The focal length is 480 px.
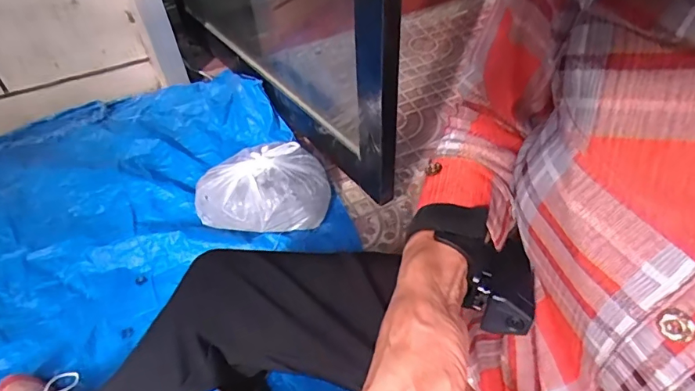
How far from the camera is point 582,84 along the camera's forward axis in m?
0.210

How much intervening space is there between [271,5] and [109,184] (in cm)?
80.4

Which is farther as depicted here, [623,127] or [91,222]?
[91,222]

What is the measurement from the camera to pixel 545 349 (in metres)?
0.315

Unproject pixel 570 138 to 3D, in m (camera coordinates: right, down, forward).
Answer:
(0.101, -0.026, 0.218)

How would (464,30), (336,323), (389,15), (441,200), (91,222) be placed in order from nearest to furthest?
(441,200)
(336,323)
(389,15)
(91,222)
(464,30)

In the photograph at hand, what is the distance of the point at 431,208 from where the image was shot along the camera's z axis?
0.326 m

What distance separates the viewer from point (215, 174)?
3.273ft

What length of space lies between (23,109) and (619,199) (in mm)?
1378

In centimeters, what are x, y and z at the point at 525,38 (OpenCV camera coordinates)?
(10.8, -9.5, 28.9)

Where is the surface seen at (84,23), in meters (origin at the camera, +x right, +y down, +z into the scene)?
(-0.619, -0.407, 1.129)

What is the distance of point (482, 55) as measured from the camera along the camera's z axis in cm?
36.2

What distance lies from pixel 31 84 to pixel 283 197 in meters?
0.765

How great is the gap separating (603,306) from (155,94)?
125.3 cm

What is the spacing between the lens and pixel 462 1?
1.675 metres

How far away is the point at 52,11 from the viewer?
1083mm

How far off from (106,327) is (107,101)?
695 mm

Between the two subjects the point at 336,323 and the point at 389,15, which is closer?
the point at 336,323

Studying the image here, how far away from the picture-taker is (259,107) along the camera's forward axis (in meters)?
1.136

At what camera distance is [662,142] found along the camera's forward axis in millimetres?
191

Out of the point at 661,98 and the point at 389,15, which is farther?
the point at 389,15

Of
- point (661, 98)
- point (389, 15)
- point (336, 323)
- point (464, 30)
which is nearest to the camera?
point (661, 98)

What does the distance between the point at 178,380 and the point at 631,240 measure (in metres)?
0.531
